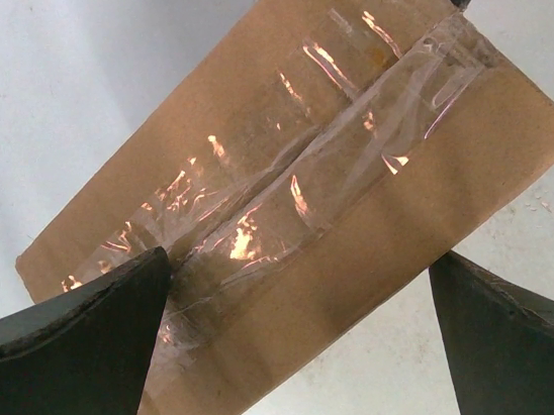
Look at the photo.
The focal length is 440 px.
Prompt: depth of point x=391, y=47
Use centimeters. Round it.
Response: Approximately 12 centimeters.

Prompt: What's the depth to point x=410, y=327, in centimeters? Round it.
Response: About 23 centimeters.

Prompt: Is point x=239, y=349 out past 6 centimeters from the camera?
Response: yes

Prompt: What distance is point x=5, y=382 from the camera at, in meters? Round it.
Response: Roughly 0.07 meters from the viewpoint.

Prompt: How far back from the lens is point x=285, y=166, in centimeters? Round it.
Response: It's about 13 centimeters away.

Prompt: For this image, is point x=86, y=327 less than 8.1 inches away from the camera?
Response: yes

